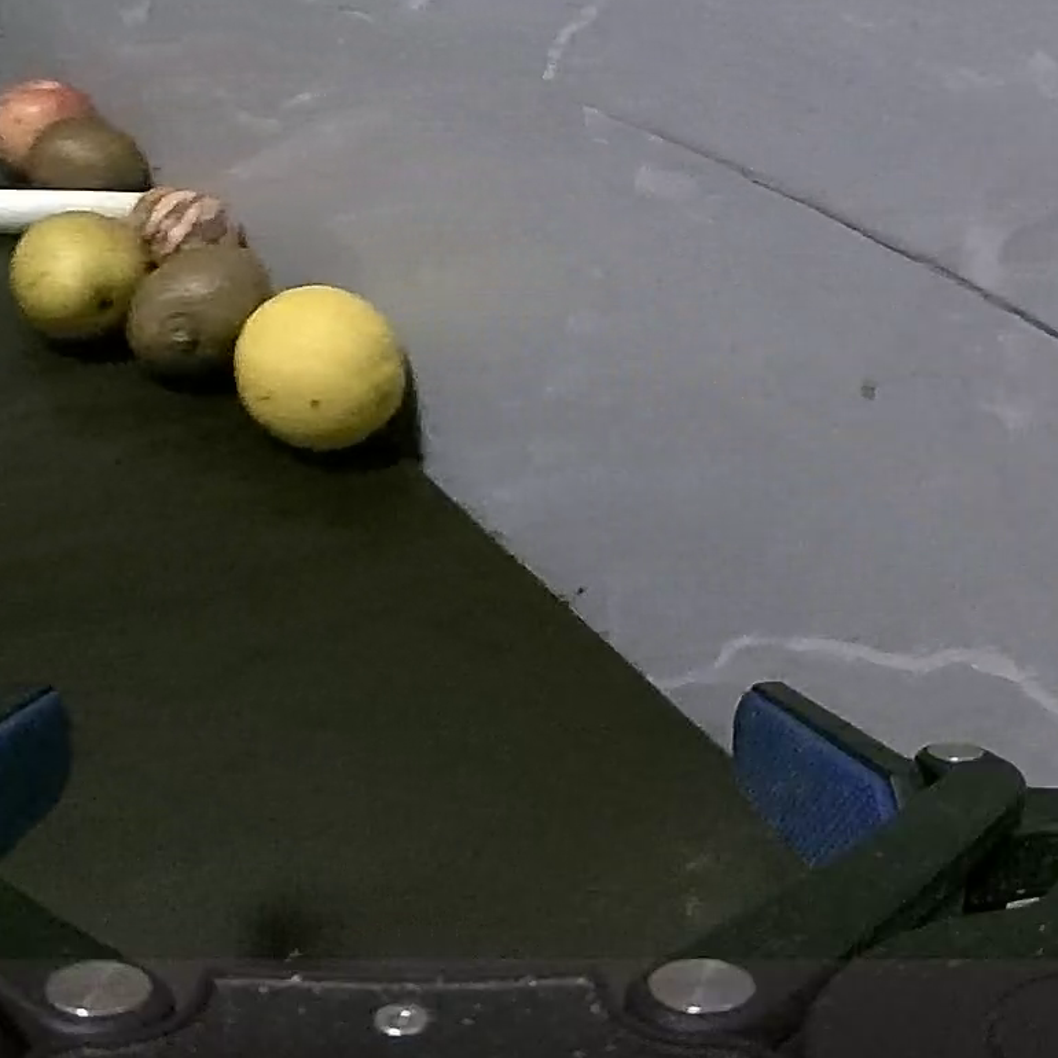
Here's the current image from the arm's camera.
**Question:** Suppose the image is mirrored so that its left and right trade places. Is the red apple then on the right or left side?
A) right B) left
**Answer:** A) right

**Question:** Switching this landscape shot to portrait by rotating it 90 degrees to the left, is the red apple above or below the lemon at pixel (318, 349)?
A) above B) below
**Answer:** B) below

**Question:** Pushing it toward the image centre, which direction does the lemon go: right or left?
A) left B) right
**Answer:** B) right

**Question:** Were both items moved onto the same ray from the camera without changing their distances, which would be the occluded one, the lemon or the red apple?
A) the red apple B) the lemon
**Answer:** A) the red apple

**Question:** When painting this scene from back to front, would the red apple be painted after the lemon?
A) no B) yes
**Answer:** A) no

